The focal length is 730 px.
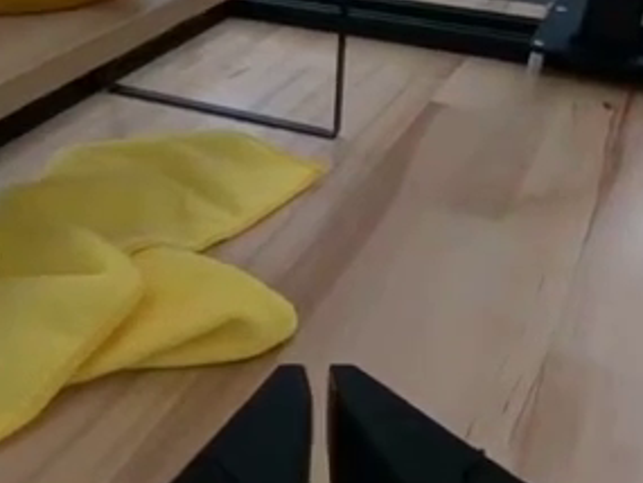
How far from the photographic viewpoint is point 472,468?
0.072 metres

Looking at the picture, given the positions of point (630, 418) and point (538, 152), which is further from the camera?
point (538, 152)

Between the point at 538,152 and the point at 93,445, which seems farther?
the point at 538,152

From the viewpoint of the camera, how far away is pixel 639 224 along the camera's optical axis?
46.0cm

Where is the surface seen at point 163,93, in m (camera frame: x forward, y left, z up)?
(0.604, 0.132, 0.122)

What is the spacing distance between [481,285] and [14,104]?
0.844ft

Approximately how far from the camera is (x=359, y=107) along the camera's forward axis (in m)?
0.591

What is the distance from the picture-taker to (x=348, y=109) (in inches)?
23.09

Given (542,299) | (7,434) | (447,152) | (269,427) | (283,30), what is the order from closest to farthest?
1. (269,427)
2. (7,434)
3. (542,299)
4. (447,152)
5. (283,30)

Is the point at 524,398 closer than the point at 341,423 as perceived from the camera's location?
No

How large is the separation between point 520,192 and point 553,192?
0.022m

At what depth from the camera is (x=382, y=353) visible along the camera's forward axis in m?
0.353

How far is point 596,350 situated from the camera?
0.363 meters

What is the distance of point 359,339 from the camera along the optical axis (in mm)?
360

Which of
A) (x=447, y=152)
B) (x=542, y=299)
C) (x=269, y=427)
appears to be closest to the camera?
(x=269, y=427)

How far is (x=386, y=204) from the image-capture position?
46.9 centimetres

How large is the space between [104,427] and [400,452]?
0.258m

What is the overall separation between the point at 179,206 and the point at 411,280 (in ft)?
0.478

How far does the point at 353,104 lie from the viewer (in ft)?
1.952

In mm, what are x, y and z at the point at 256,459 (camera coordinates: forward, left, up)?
(72, 7, -22)

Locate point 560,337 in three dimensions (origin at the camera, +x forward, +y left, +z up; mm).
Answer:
(370, -117, -48)

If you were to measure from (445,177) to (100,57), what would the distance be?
0.277 metres

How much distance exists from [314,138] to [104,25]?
271 millimetres
